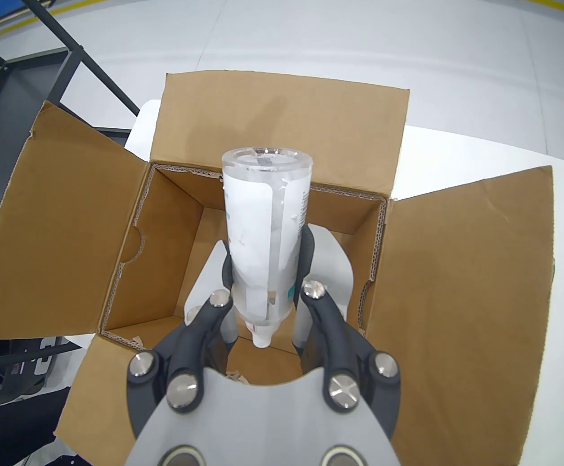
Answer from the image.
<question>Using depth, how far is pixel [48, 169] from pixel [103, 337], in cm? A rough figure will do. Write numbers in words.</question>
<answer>Twenty centimetres</answer>
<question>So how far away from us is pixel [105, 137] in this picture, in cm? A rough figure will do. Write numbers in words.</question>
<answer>Twenty-three centimetres</answer>
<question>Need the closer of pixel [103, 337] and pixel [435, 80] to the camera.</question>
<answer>Pixel [103, 337]</answer>
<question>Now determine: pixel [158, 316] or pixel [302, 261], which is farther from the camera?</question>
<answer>Pixel [158, 316]</answer>
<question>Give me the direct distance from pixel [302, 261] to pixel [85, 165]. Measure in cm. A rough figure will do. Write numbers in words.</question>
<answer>Twenty-seven centimetres</answer>
